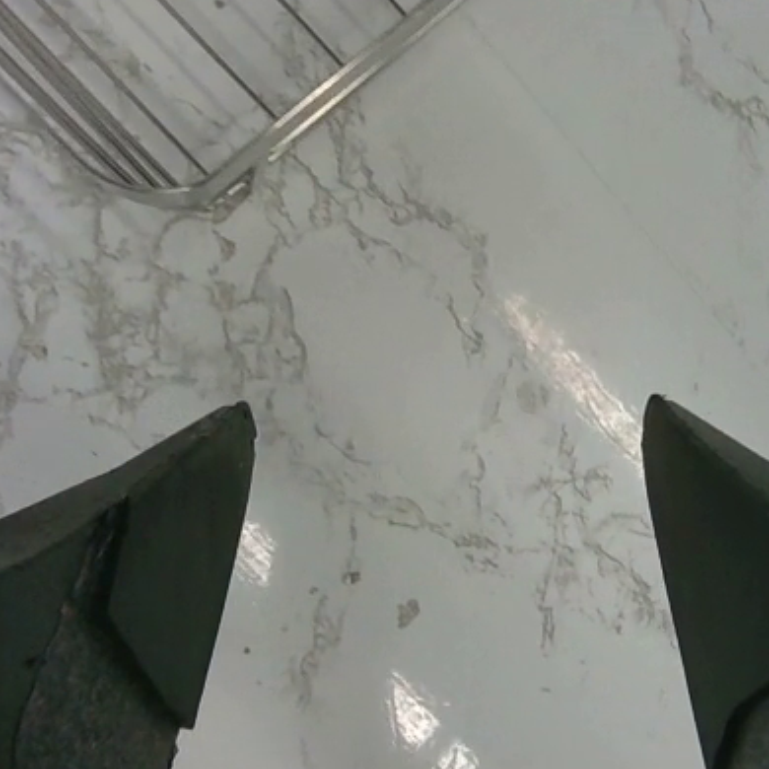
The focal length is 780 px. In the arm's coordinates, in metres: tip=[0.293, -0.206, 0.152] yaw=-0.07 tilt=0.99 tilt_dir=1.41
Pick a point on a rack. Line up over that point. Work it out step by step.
Rack: at (186, 0)
Where the gripper would land: (397, 407)
Gap right in the image ~ -0.080 m
Gap up in the image ~ 0.151 m
Image right, in the arm's axes = (cos(yaw), sin(yaw)) = (cos(-0.07), sin(-0.07)) = (0.998, -0.070)
Image up, in the arm's axes = (-sin(yaw), cos(yaw)) = (0.070, 0.998)
Move = gap right * image right + gap up * image up = -0.080 * (0.998, -0.070) + 0.151 * (0.070, 0.998) = (-0.069, 0.156) m
Goal = tip + move = (0.293, -0.206) + (-0.069, 0.156) = (0.224, -0.050) m
Length of the move = sqrt((-0.069)**2 + 0.156**2) = 0.171 m
Lined up to begin with (within 0.02 m)? 0.171 >= 0.02, so no
